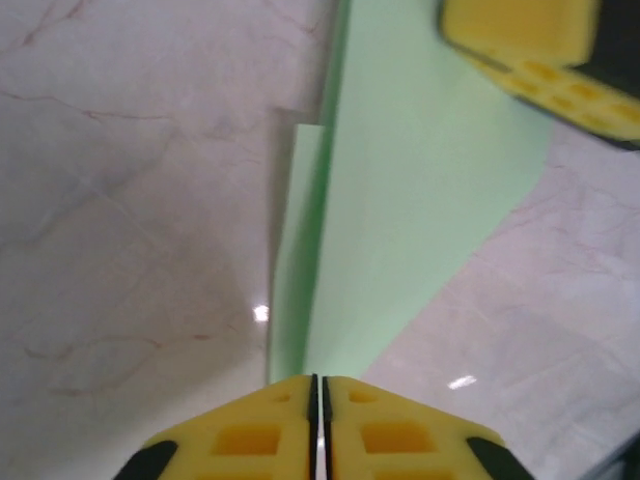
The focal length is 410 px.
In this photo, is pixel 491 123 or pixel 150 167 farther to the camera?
pixel 491 123

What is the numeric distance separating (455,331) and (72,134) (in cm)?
13.2

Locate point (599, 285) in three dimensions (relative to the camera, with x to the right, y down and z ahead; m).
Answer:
(0.140, 0.023, 0.203)

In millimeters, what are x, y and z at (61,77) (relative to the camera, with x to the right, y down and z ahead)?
(-46, -29, 72)

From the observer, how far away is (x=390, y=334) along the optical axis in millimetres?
131

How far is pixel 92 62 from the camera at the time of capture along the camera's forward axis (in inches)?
2.91

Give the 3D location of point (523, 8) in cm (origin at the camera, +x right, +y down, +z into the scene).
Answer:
(4.6, -5.3, 9.3)

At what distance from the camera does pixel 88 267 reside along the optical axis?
0.264 ft

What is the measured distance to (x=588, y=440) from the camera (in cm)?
23.9

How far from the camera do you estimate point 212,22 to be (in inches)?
3.27

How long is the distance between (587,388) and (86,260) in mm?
252

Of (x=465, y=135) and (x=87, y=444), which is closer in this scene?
(x=87, y=444)

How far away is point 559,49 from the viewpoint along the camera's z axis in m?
0.087

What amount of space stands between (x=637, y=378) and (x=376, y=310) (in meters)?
0.239

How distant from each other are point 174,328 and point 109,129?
0.045 m

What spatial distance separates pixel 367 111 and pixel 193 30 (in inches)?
1.85

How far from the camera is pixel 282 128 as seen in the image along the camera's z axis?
0.096m

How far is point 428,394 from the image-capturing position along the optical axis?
0.148 metres

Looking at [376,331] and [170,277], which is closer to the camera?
[170,277]

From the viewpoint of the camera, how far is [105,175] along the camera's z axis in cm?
7.9
